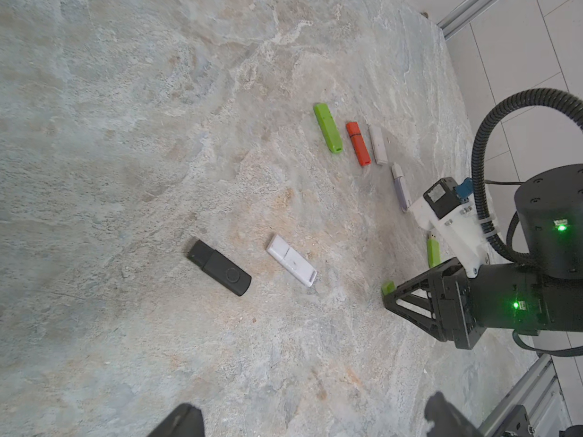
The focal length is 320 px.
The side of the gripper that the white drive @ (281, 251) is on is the left.
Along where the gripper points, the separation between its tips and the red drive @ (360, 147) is 338 mm.
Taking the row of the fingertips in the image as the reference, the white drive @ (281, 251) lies above it.
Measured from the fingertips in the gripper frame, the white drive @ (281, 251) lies 32 mm to the left, 55 mm down and 185 mm forward.
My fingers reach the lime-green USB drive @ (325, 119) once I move 10 mm to the right, 32 mm up and 320 mm forward.
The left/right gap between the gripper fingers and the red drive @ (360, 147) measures 54 mm to the right.
